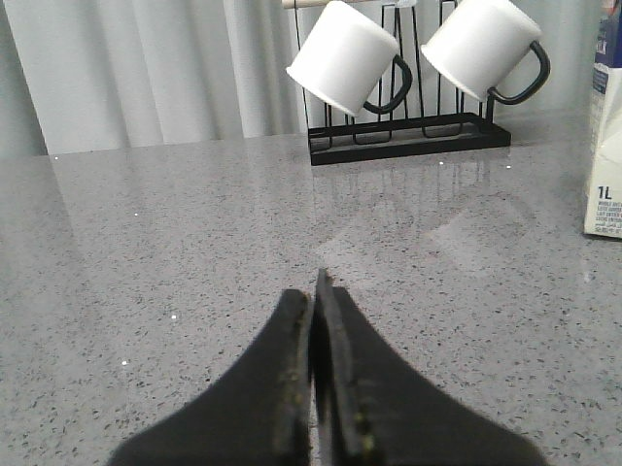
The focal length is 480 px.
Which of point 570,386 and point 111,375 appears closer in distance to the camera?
point 570,386

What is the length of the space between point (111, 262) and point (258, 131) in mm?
378

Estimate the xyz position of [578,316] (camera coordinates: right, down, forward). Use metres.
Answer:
(0.141, 0.055, 0.253)

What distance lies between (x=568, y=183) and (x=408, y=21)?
306 mm

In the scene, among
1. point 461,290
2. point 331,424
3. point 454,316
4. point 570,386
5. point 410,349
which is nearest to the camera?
point 331,424

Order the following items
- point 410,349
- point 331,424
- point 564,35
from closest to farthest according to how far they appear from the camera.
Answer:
point 331,424, point 410,349, point 564,35

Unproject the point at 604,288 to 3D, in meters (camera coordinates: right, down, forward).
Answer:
(0.167, 0.044, 0.274)

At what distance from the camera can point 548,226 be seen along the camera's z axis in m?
0.354

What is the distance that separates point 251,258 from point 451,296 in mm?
146

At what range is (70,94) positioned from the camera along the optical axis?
67.6 centimetres

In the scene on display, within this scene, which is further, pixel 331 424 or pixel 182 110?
pixel 182 110

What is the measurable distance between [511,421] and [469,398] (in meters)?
0.019

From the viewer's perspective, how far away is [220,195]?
490mm

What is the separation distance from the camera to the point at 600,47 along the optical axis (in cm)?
31.3

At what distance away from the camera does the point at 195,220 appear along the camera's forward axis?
1.417ft

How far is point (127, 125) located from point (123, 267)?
1.330 ft

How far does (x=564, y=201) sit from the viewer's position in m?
0.393

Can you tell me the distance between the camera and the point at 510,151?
1.728 feet

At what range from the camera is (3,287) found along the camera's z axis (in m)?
0.347

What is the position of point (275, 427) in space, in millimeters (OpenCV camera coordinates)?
(-5, 28, 61)

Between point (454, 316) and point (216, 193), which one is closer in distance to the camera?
point (454, 316)

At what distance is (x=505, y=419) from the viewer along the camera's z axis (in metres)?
0.197

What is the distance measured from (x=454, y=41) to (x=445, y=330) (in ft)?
1.119
